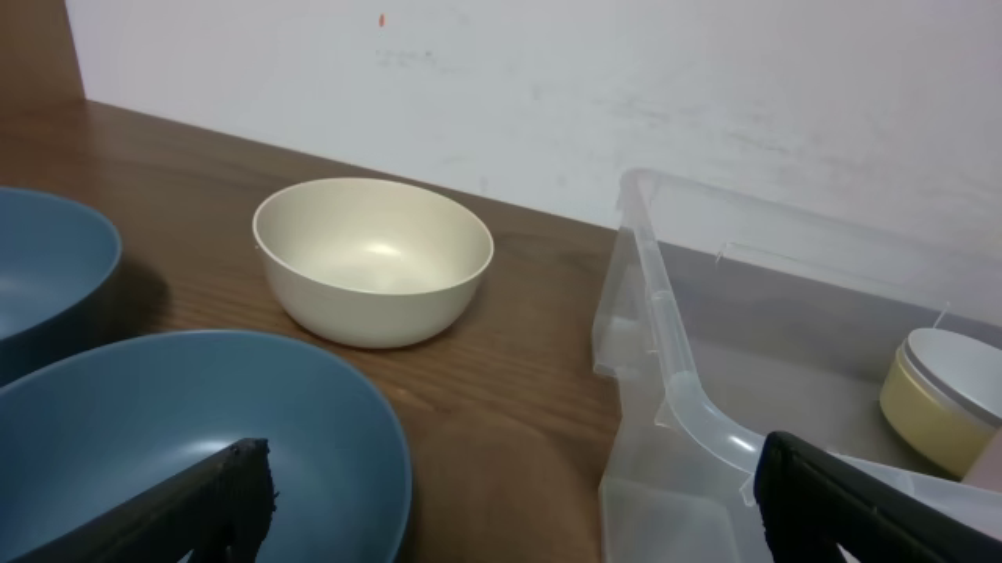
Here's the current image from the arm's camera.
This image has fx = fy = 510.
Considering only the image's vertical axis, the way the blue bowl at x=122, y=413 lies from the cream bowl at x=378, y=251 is down.
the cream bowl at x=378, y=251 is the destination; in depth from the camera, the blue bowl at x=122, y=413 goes farther
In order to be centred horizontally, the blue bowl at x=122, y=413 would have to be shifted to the right.
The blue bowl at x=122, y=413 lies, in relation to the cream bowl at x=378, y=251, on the left side of it in the image.
